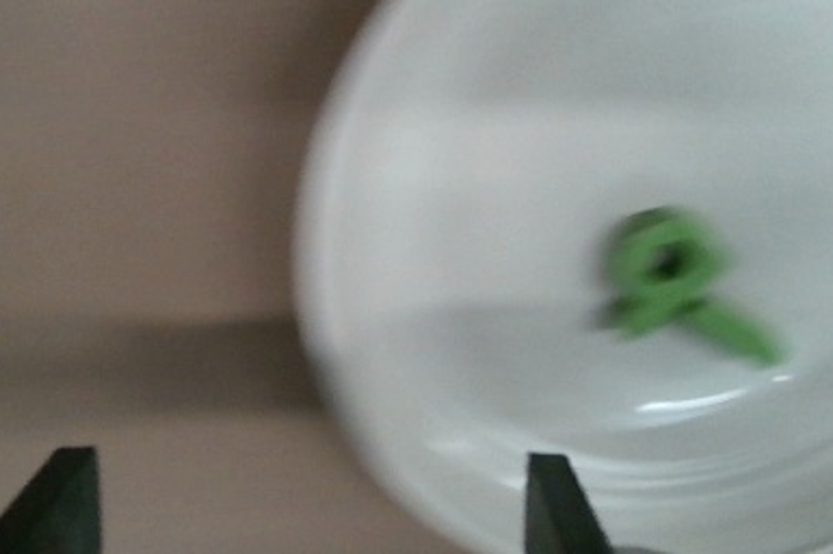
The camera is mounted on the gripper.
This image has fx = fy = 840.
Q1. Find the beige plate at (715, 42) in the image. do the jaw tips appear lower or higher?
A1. lower

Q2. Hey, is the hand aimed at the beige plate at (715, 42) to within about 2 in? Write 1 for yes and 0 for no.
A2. 0

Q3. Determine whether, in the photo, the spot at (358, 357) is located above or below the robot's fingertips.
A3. above

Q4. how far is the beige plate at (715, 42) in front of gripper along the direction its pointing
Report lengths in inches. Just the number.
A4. 1.6

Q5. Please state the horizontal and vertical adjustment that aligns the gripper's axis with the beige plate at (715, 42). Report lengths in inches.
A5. right: 3.6, up: 3.4

